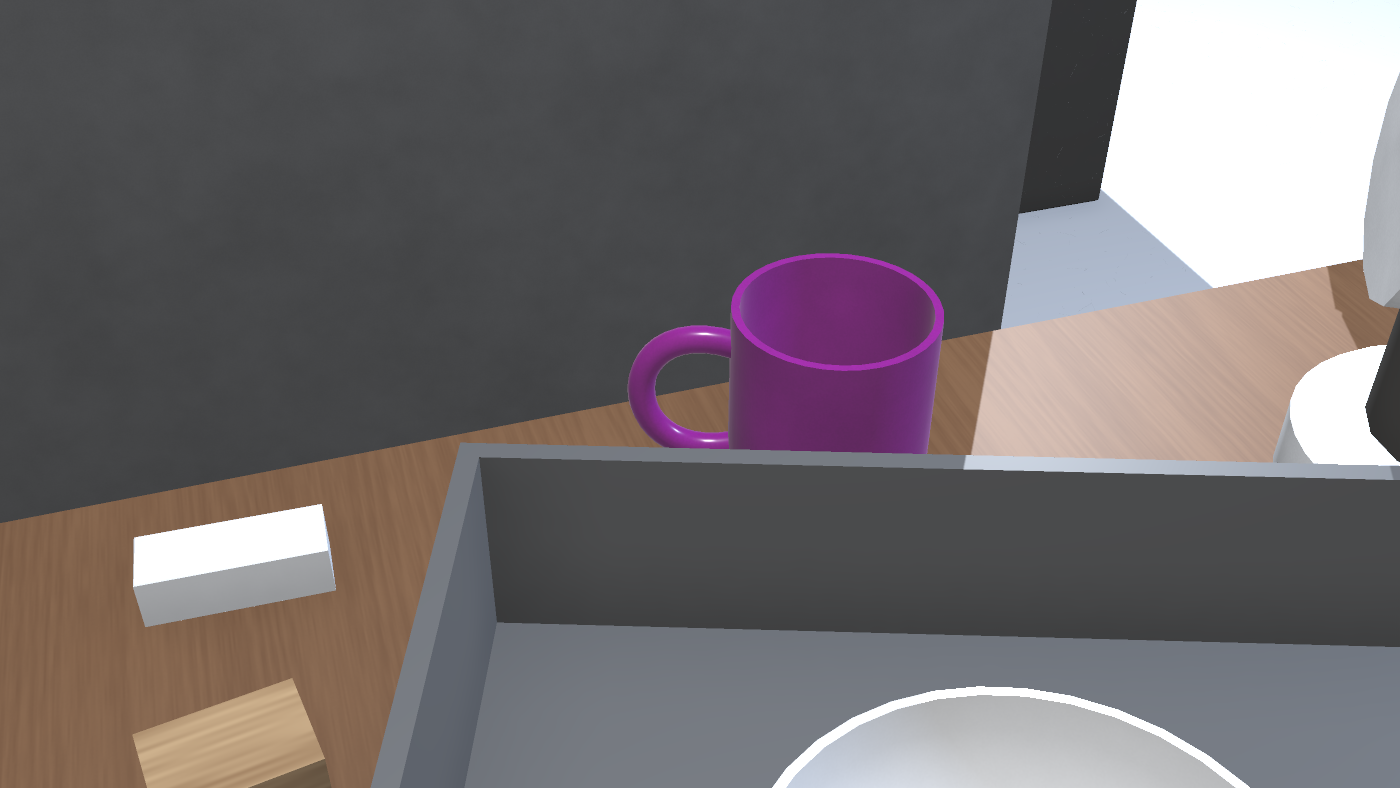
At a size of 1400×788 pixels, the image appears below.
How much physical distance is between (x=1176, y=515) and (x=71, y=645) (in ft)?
1.190

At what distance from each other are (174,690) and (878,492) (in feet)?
0.772

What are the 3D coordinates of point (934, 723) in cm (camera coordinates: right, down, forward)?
(6.5, 9.1, 40.2)

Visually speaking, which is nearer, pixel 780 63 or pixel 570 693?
pixel 570 693

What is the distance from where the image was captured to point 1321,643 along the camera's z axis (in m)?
0.487

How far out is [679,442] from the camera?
0.537 metres

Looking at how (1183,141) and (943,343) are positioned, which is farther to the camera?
(1183,141)

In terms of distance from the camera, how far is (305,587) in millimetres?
504

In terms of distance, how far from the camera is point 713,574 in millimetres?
476

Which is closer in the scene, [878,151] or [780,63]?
[780,63]

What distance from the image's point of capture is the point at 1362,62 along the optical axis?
2.771m

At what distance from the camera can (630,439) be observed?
578 millimetres

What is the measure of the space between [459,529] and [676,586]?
8.8cm

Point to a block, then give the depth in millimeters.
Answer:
[232, 565], 490 millimeters

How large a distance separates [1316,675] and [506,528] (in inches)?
10.54

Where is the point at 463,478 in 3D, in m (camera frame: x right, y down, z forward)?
(-0.072, 0.026, 0.442)

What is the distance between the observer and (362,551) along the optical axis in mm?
525

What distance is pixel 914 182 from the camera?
39.68 inches
